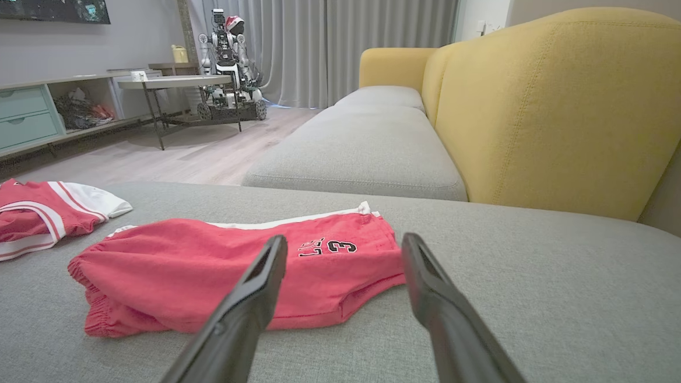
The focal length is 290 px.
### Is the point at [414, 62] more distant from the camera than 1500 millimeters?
Yep

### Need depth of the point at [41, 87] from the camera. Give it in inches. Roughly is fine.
Roughly 65 inches

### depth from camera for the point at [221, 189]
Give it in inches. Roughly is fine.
Roughly 20 inches

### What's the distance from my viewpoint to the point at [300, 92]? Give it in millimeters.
Roughly 3478 millimeters

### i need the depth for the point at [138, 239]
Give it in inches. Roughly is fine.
Roughly 10 inches

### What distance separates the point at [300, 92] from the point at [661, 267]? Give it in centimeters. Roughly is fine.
Roughly 351 centimeters

